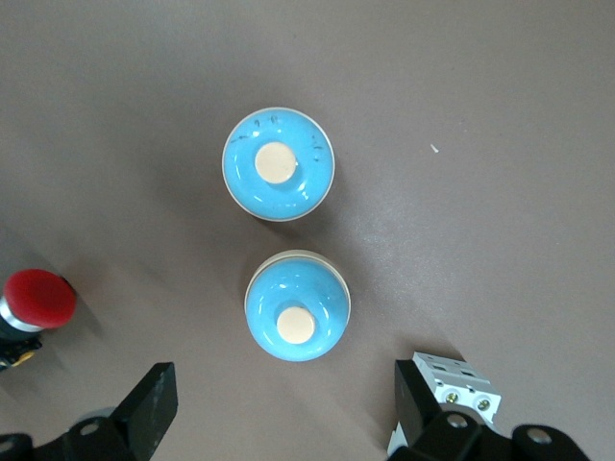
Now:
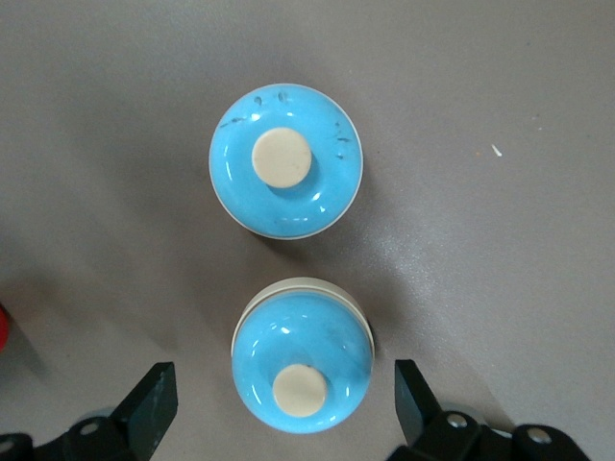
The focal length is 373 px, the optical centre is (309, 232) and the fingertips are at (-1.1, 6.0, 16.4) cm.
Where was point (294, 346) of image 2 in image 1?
[290, 295]
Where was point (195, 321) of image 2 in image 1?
[215, 287]
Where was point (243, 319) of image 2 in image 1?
[252, 282]
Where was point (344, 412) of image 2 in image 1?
[329, 342]
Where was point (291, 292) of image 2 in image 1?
[287, 259]
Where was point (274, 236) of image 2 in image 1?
[272, 219]
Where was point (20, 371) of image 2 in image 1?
[84, 331]
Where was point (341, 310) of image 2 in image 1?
[324, 270]
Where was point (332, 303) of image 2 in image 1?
[317, 265]
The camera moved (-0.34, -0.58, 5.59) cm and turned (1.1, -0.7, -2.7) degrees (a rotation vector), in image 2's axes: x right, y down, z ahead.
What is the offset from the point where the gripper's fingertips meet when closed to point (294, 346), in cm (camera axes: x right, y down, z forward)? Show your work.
Match in image 1: (290, 295)
Lens distortion: small
Corrected for the turn = (290, 295) rotated by (-1.1, 0.7, 2.7) degrees = (291, 301)
Shift in y = 301 − 346 = -45 px
Pixels from centre = 301 − 232 = 69 px
Depth = (focal length × move down − pixels from centre × move ahead) / shift = (373 × (-0.58) − 69 × 5.59) / (-45) = (-216.34 − 385.71) / (-45) = -602.05 / (-45) = 13.4 cm
Right of the camera = (x − centre x) × depth / focal length = (294 − 309) × 13.4 / 373 = -0.5 cm
Down from the camera = (y − centre y) × depth / focal length = (346 − 232) × 13.4 / 373 = 4.1 cm
From the fingertips = (right, down, depth) − fingertips = (-0.5, 4.1, 13.4) − (-1.1, 6.0, 16.4) = (0.6, -1.9, -3.0) cm
If I closed now, would that point be between the fingertips? no
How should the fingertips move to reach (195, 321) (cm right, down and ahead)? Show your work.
Match in image 1: (215, 287)
Lens distortion: small
Corrected for the turn = (215, 287) rotated by (-1.1, 0.7, 2.7) degrees = (217, 290)
Shift in y = 290 − 321 = -31 px
Pixels from centre = 290 − 232 = 58 px
Depth = (focal length × move down − pixels from centre × move ahead) / shift = (373 × (-0.58) − 58 × 5.59) / (-31) = (-216.34 − 324.22) / (-31) = -540.56 / (-31) = 17.4 cm
Right of the camera = (x − centre x) × depth / focal length = (195 − 309) × 17.4 / 373 = -5.3 cm
Down from the camera = (y − centre y) × depth / focal length = (321 − 232) × 17.4 / 373 = 4.2 cm
From the fingertips = (right, down, depth) − fingertips = (-5.3, 4.2, 17.4) − (-1.1, 6.0, 16.4) = (-4.2, -1.8, 1.0) cm
If I closed now, would that point be between the fingertips? maybe
